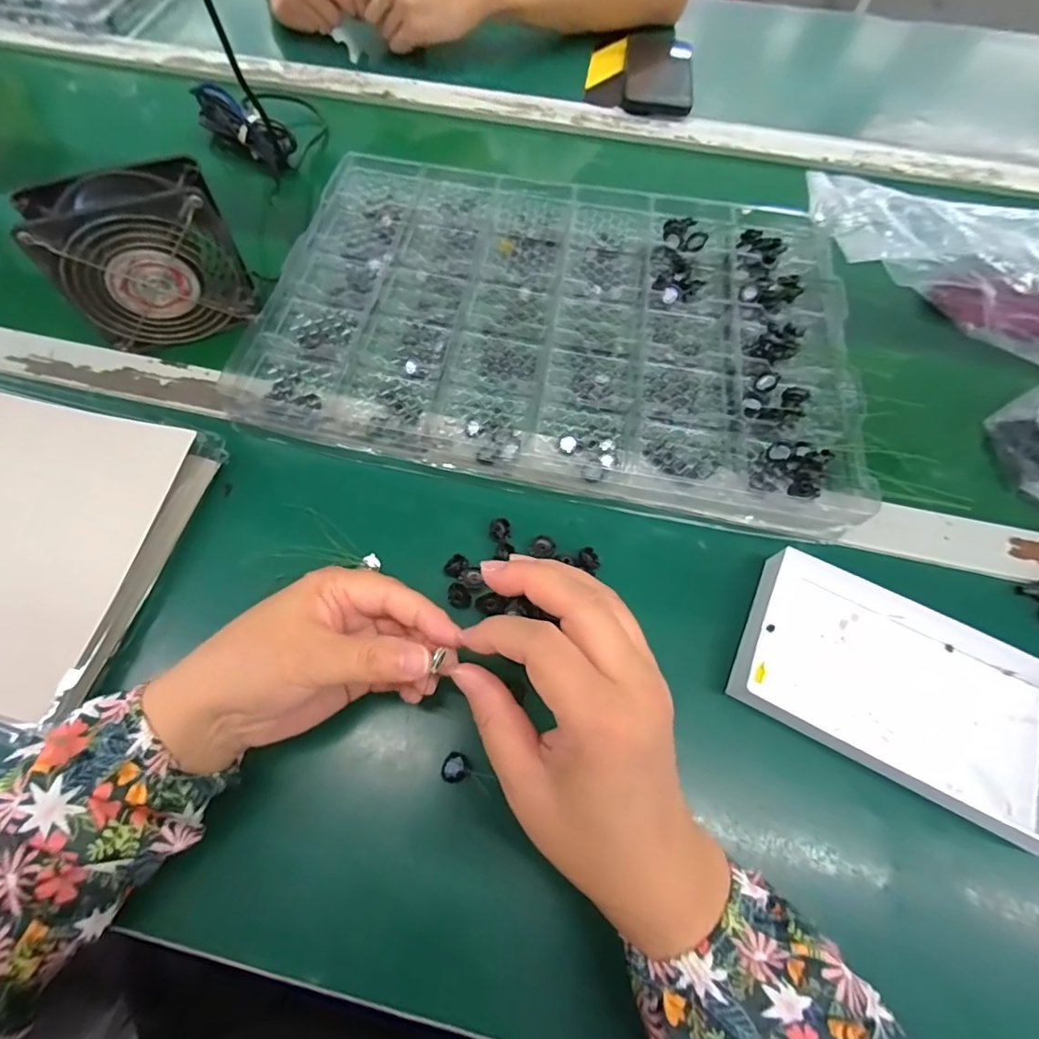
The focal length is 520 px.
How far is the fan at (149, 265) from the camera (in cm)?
38.3
